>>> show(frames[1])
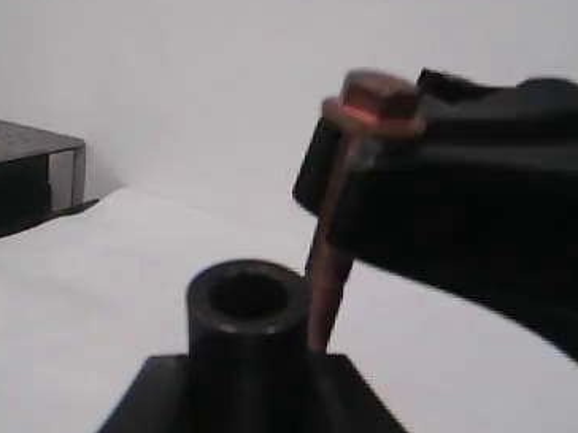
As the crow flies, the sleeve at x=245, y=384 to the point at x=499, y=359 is 51.1 cm.
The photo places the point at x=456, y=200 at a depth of 16.4 cm.
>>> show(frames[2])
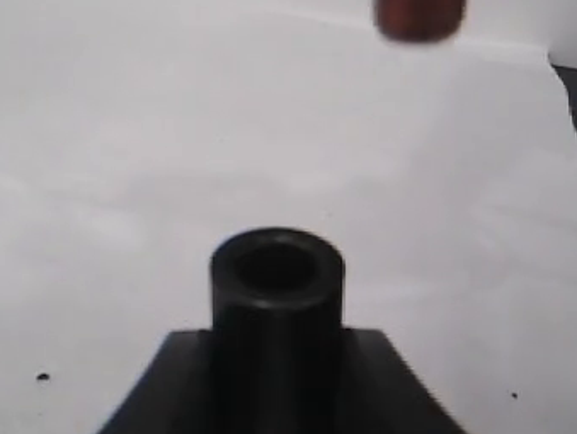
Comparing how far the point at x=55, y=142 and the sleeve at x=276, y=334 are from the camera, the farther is the point at x=55, y=142.
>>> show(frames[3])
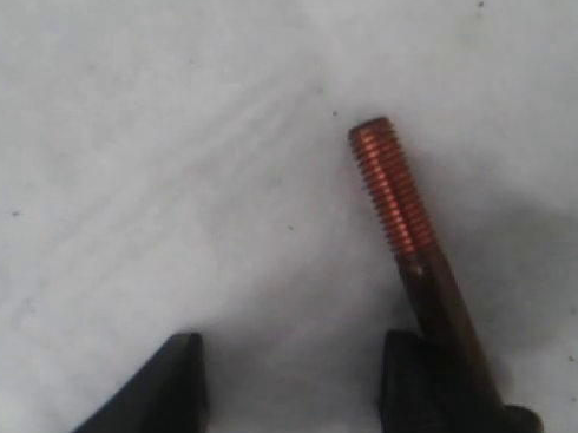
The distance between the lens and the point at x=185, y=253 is 12.0 cm.
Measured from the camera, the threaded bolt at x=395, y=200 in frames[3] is 10.8 cm away.
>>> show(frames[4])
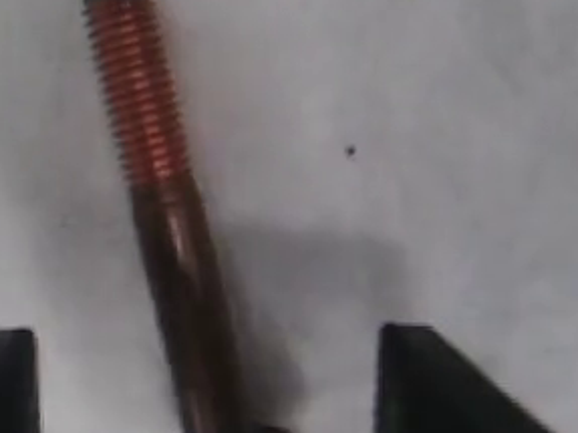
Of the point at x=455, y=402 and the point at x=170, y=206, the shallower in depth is the point at x=455, y=402.
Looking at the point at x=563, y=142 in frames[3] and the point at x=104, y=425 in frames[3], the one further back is the point at x=563, y=142 in frames[3].
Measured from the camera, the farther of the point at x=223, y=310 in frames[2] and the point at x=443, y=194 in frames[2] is the point at x=443, y=194 in frames[2].
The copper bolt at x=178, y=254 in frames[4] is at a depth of 13.6 cm.
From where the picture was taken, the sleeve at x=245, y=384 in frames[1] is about 10.5 cm away.
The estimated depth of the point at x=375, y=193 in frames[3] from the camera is 11.0 cm.
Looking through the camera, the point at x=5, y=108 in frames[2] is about 46.9 cm away.
